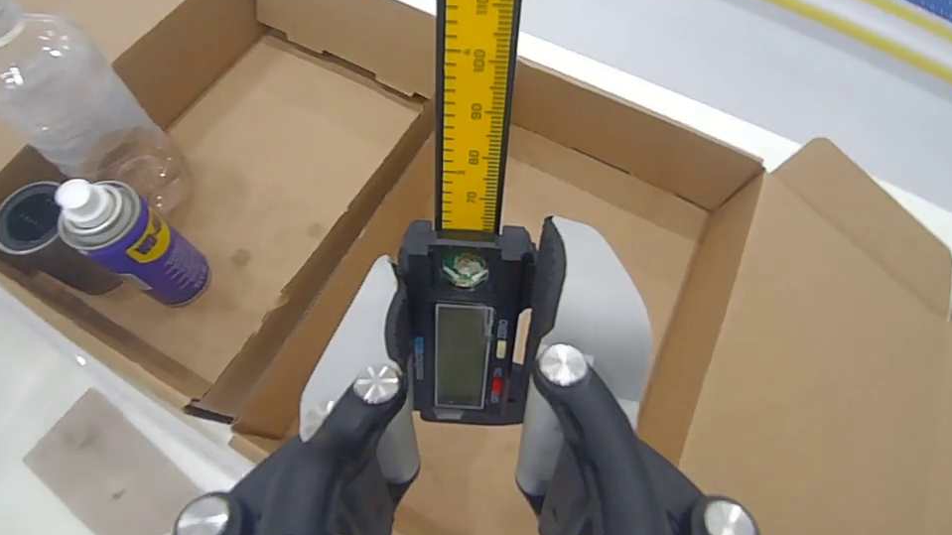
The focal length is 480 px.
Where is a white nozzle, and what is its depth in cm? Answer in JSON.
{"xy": [86, 203], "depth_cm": 23.5}
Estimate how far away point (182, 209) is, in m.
0.360
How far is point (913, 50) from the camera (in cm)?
167.9
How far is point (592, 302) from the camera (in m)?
0.096
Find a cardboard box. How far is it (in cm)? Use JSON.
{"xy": [823, 382], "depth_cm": 28.8}
